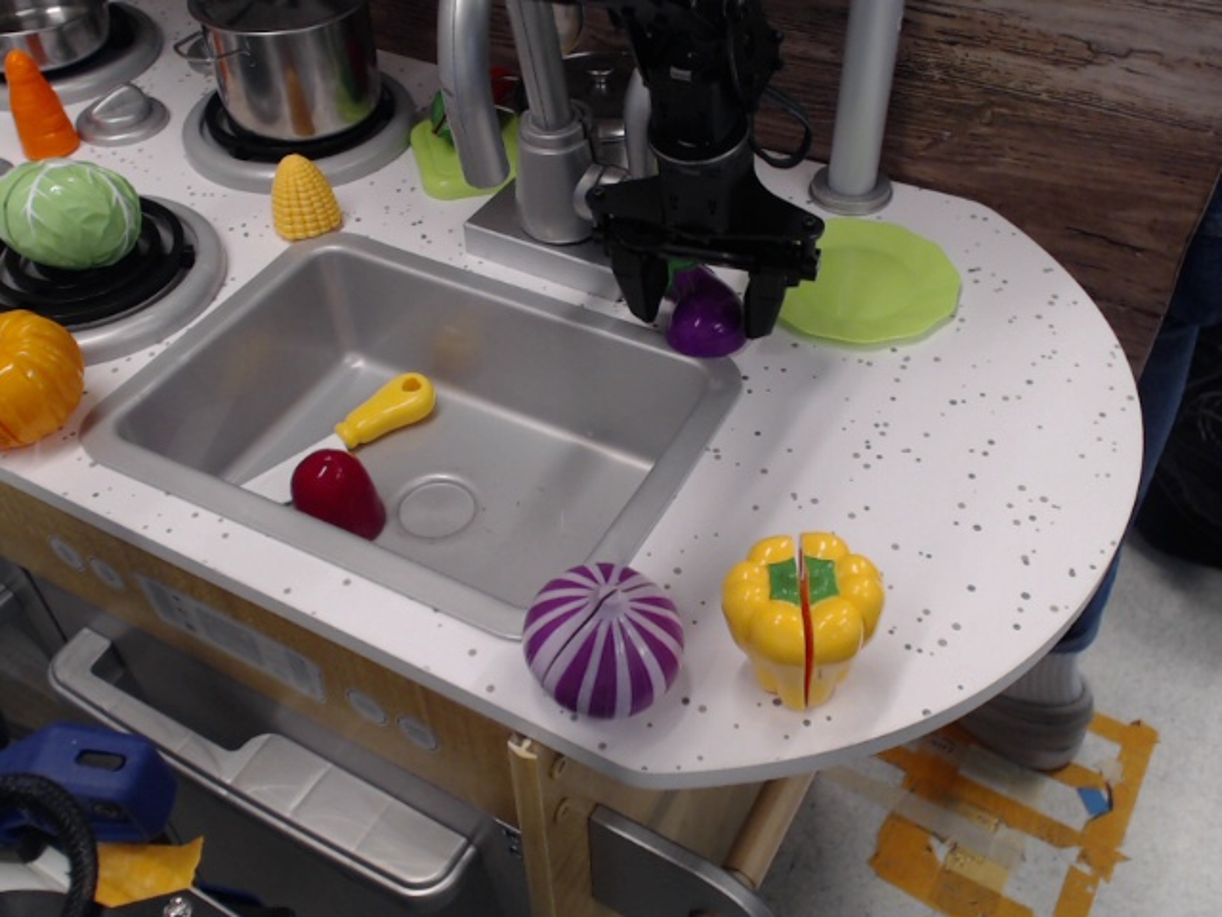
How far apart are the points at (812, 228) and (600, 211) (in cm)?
9.3
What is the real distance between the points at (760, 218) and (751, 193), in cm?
1.5
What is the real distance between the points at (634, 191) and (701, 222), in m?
0.04
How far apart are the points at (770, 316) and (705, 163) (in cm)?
9.2
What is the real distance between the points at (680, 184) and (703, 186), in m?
0.01
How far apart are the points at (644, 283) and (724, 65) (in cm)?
12.3
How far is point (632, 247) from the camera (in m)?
0.51
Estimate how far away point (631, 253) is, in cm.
50.4
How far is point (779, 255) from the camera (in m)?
0.49
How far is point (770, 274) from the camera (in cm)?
48.8
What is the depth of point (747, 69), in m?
0.41
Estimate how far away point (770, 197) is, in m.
0.49
